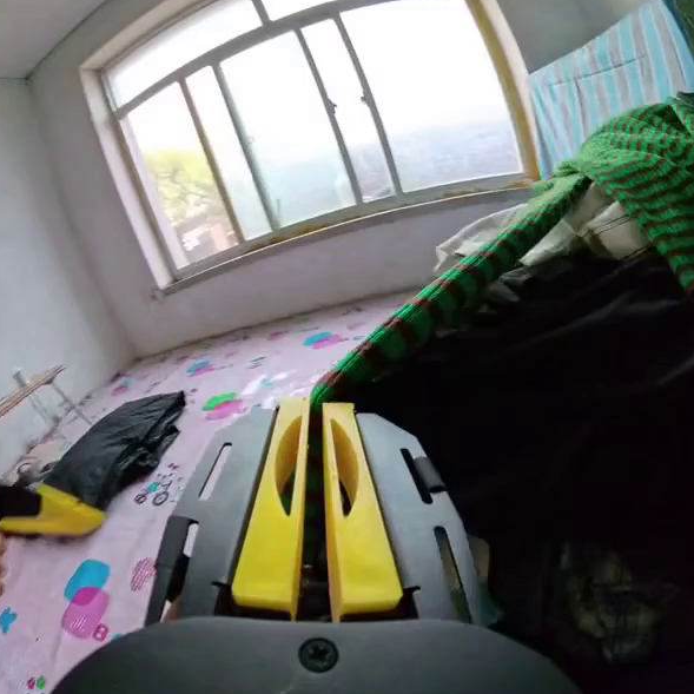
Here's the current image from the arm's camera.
quick q: the spot at x=429, y=514 under 3 cm from the cam? Yes or no? Answer: No
Checking: how far is the spot at x=428, y=217 from the spot at x=429, y=514? Answer: 181 cm
Please report the distance between the lens and the spot at x=216, y=368. Answer: 154 cm
Find the depth of the spot at x=361, y=120. Answer: 171 cm
Camera distance of the spot at x=388, y=199? Answer: 183 cm
Guess how far the spot at x=319, y=299 is from the lens. Answer: 193 cm
Where along the depth axis is the spot at x=428, y=217, counting from the camera? Answer: 168 cm
Depth estimate for the spot at x=437, y=167, please. Answer: 180 cm
